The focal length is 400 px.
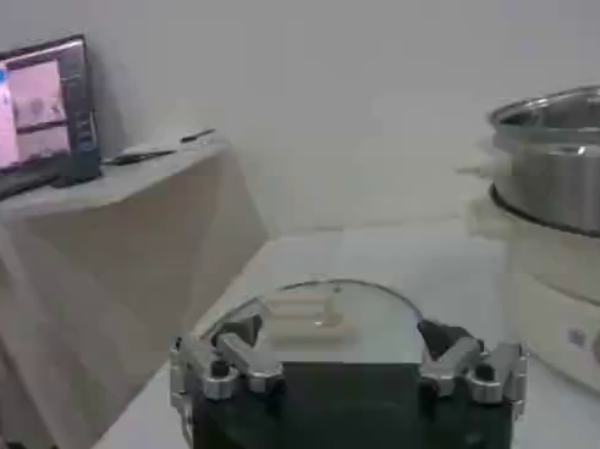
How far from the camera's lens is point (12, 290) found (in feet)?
2.90

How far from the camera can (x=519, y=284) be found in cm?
36.2

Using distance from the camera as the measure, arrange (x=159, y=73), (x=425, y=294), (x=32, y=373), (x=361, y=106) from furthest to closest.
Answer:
1. (x=32, y=373)
2. (x=159, y=73)
3. (x=361, y=106)
4. (x=425, y=294)

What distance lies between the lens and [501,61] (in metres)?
0.62

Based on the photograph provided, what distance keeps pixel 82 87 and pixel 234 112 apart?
0.976 ft

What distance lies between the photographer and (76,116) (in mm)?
804

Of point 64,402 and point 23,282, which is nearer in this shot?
point 23,282

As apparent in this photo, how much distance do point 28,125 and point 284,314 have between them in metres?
0.71

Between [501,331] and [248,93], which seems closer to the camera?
[501,331]

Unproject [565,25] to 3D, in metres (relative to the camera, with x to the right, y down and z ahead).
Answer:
(0.397, -0.299, 0.578)

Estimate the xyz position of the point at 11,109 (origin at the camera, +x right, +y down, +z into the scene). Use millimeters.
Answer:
(-579, -232, 837)

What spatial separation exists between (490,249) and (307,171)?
37.1 centimetres

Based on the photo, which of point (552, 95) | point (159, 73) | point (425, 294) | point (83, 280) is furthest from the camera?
point (83, 280)

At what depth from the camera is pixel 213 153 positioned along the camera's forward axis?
74.5cm

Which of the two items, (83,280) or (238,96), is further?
(83,280)

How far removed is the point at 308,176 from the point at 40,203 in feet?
1.48

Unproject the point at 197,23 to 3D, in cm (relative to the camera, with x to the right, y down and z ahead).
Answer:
(-18.5, -36.4, 73.7)

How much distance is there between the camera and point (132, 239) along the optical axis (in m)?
0.85

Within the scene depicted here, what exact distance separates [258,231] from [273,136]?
0.695 feet

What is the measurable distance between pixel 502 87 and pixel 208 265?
2.203ft

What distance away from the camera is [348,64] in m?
0.69

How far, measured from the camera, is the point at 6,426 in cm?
109.2

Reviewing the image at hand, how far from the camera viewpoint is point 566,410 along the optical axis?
1.049 feet
